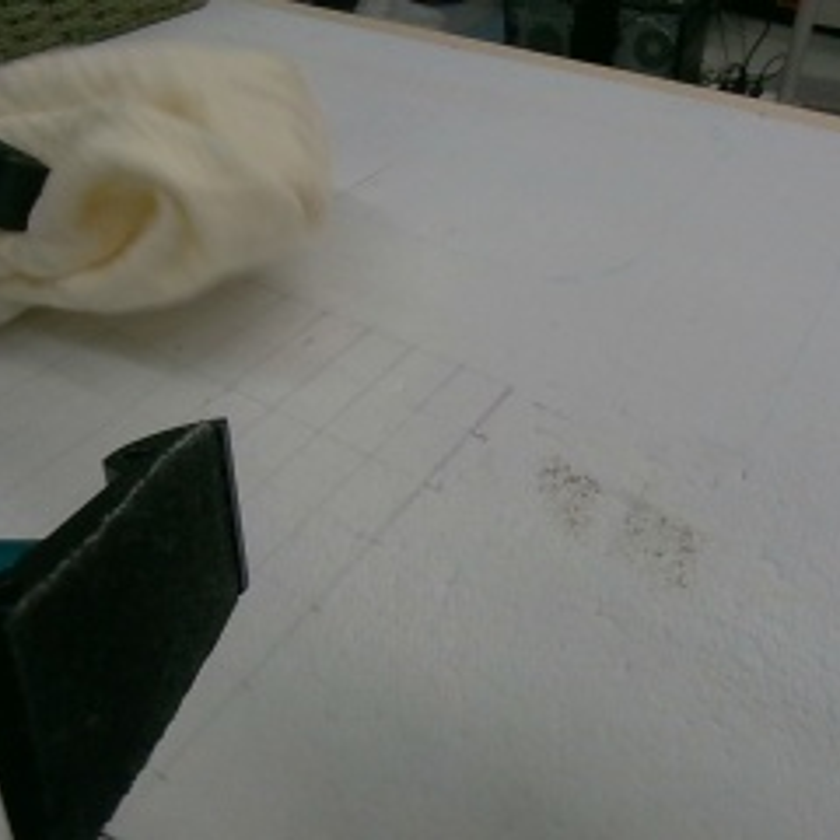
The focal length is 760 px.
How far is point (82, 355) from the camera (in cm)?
25.7
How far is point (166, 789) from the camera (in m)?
0.156
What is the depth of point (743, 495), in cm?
21.4
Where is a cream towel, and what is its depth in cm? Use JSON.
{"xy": [173, 131], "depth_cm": 23.3}
